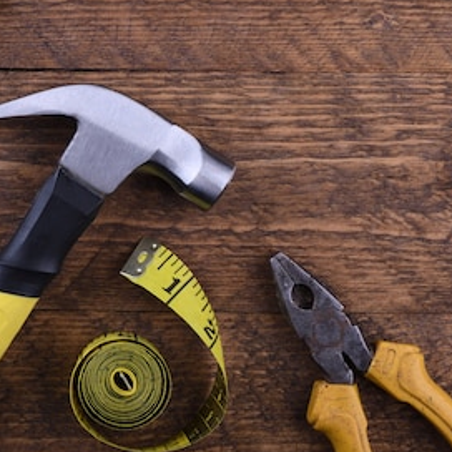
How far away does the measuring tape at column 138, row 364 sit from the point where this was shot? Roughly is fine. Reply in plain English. 0.64 meters, roughly.
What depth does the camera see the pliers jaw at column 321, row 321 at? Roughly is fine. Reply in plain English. It's roughly 0.65 meters from the lens.
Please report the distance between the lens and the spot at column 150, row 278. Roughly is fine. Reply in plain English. Close to 0.65 meters.
